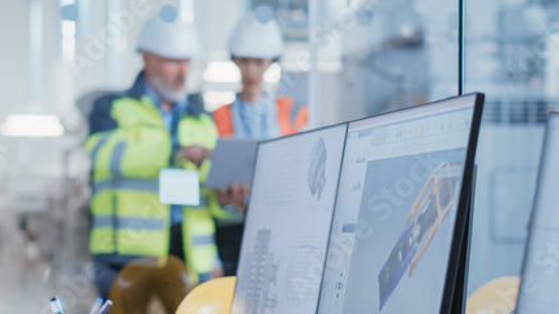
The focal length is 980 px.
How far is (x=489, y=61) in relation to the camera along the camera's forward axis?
182 inches

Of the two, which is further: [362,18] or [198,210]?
[362,18]

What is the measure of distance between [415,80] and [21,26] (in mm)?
3211

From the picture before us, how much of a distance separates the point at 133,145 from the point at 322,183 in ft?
9.16

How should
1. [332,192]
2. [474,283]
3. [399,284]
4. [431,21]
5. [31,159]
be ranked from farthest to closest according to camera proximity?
[31,159], [431,21], [474,283], [332,192], [399,284]

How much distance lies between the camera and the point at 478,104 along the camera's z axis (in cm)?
123

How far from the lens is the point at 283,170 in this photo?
1.88m

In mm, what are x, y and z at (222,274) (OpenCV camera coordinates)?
(-246, 501, 4140)

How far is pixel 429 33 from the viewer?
5019 millimetres

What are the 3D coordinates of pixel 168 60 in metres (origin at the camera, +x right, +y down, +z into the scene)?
(-0.52, -0.45, 4.60)

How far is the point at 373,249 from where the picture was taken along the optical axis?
146 cm

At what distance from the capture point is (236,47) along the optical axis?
513cm

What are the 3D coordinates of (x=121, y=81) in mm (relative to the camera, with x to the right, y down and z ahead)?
(-1081, -517, 6647)

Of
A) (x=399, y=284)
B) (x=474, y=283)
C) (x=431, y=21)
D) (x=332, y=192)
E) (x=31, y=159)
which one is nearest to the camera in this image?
(x=399, y=284)

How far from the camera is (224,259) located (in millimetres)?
4202

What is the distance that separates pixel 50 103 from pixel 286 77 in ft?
5.40

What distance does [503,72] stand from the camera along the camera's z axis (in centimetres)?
466

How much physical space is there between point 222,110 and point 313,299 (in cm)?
320

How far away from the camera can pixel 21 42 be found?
6.82m

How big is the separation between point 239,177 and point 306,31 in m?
2.54

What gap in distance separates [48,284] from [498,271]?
10.1 feet

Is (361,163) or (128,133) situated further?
(128,133)
